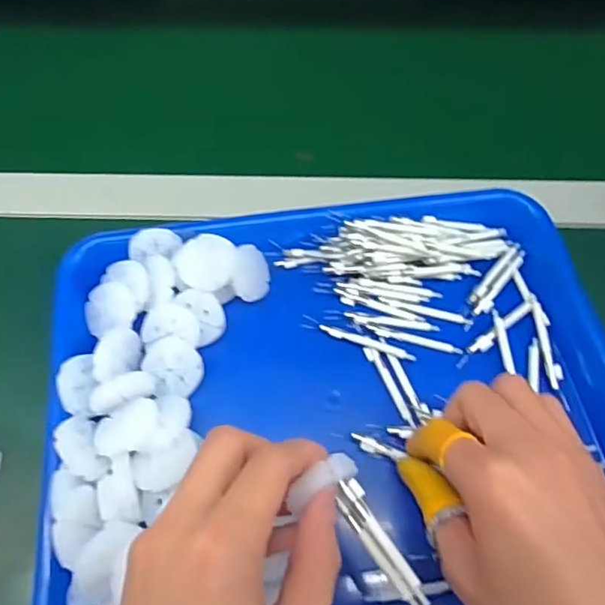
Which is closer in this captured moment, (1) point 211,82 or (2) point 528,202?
(2) point 528,202

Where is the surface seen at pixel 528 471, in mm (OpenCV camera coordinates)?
(91, 68, 246)

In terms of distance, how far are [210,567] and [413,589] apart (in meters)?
0.096

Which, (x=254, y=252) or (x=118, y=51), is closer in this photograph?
(x=254, y=252)

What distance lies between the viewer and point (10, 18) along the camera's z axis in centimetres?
63.8

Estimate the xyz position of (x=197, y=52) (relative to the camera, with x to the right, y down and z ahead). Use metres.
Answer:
(-0.158, -0.374, 0.783)

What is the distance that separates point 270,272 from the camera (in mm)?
376

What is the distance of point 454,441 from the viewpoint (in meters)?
0.273

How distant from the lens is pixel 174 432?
30.6cm

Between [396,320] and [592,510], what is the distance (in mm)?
151

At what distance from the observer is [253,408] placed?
339mm

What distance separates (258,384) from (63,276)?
0.139 metres

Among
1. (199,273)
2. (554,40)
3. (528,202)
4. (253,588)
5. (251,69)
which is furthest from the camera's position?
(251,69)

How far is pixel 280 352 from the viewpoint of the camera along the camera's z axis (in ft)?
1.161

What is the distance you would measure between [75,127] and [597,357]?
28.29 inches

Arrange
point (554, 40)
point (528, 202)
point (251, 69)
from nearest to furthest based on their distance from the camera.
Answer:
point (528, 202), point (554, 40), point (251, 69)

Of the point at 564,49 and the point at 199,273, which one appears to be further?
the point at 564,49

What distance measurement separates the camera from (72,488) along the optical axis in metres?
0.288

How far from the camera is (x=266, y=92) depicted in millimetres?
830

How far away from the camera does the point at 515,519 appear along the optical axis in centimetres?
23.9

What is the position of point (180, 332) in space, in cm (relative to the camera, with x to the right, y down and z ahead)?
(-7.5, 1.7, 33.7)

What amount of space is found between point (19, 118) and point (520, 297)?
676 millimetres
